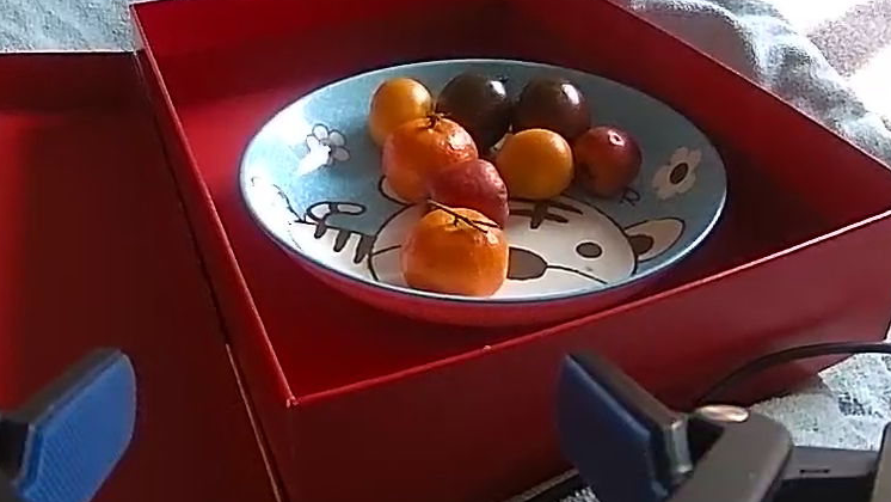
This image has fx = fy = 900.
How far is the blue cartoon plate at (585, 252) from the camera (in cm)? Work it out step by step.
Real size ≈ 19.7 cm
Edge pixels: (243, 191), (725, 191)
Size in pixels = 725 - 243 = 482 px
Depth = focal length × real size / size in pixels = 900 × 19.7 / 482 = 36.8 cm
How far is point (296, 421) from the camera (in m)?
0.210
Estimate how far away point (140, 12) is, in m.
0.477
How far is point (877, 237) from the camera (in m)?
0.265
